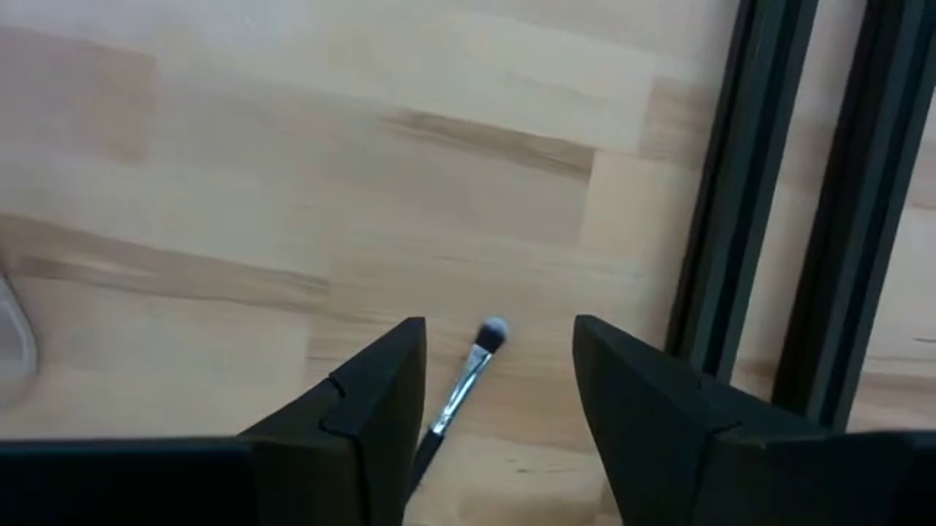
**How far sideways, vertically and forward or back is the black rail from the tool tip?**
100 millimetres right, 3 millimetres up and 89 millimetres forward.

